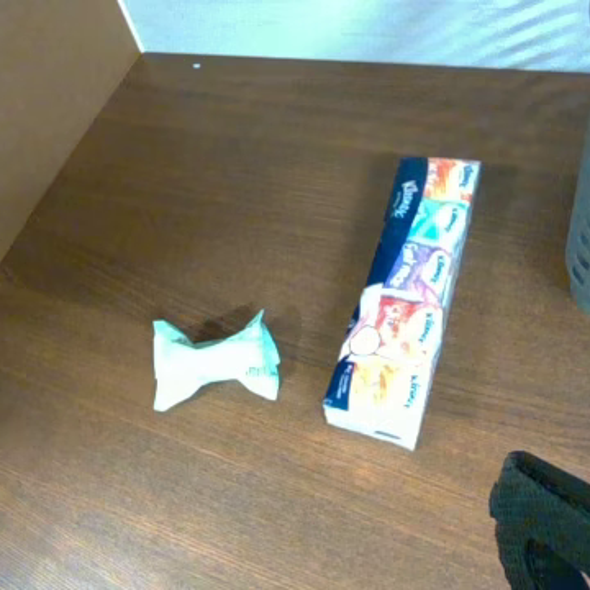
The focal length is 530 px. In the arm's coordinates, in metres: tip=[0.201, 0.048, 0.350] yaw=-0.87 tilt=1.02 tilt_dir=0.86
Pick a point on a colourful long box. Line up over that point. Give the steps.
Colourful long box: pixel (376, 399)
Going straight down, the gripper lands at: (356, 584)
Error right in the picture ≈ 0.031 m
Error up in the picture ≈ 0.123 m
Picture right, in the arm's axes = (cos(yaw), sin(yaw)) = (cos(-0.87), sin(-0.87)) = (0.645, -0.764)
Picture up, in the arm's axes = (-sin(yaw), cos(yaw)) = (0.764, 0.645)
Move = error right × picture right + error up × picture up = 0.031 × (0.645, -0.764) + 0.123 × (0.764, 0.645) = (0.114, 0.056) m
New position = tip + move = (0.201, 0.048) + (0.114, 0.056) = (0.315, 0.104) m
Length of the move = √(0.114² + 0.056²) = 0.127 m
Lined up to begin with (within 0.02 m)? 0.127 ≥ 0.02, so no
